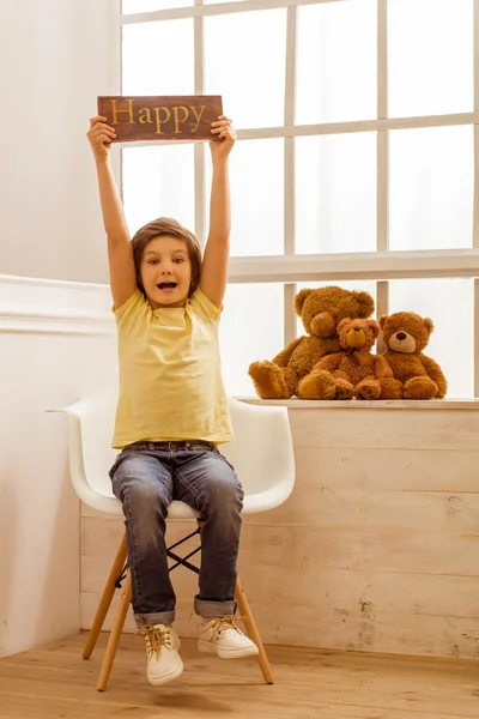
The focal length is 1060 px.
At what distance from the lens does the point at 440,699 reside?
213cm

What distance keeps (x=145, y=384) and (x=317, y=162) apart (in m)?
0.95

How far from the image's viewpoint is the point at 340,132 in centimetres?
291

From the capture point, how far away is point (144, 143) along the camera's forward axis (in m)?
3.12

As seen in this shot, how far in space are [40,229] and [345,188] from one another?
85 centimetres

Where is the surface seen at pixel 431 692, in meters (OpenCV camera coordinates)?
(0.40, 0.69, 2.18)

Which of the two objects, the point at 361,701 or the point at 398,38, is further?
the point at 398,38

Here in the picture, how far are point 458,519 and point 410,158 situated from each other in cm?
99

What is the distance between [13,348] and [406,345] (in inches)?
38.3

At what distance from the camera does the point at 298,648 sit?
8.41 ft

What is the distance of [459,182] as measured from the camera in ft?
9.21

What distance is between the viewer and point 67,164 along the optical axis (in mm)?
3027

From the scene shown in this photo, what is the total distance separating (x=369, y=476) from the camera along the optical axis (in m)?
2.54

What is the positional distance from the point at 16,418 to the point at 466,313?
120cm

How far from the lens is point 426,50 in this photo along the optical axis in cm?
286

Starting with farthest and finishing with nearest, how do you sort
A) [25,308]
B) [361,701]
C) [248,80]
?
[248,80] > [25,308] > [361,701]

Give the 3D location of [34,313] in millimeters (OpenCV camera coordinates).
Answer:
(-499, -112, 2572)

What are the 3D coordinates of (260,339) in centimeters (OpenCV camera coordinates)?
(6, -6, 300)

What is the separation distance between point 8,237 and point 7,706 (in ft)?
4.15

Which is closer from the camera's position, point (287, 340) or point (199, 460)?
point (199, 460)

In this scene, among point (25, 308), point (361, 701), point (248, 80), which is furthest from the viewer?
point (248, 80)

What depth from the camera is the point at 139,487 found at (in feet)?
6.98

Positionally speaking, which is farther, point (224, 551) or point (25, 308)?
point (25, 308)
